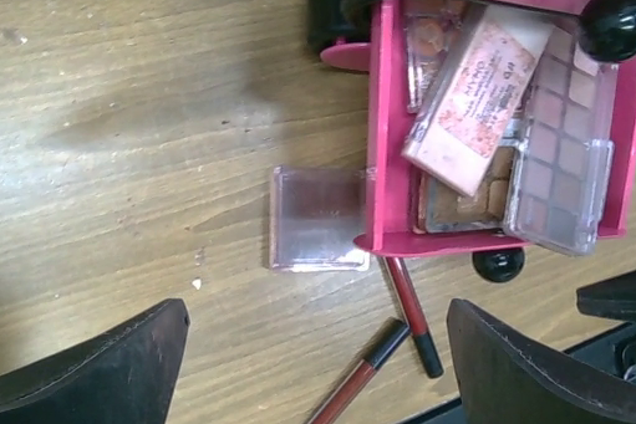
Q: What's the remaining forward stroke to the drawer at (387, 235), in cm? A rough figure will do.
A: about 10 cm
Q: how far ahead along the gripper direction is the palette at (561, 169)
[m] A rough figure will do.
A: about 0.13 m
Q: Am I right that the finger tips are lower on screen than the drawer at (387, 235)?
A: yes
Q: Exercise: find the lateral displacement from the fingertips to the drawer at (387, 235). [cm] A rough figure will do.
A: right 3 cm
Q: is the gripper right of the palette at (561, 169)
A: no
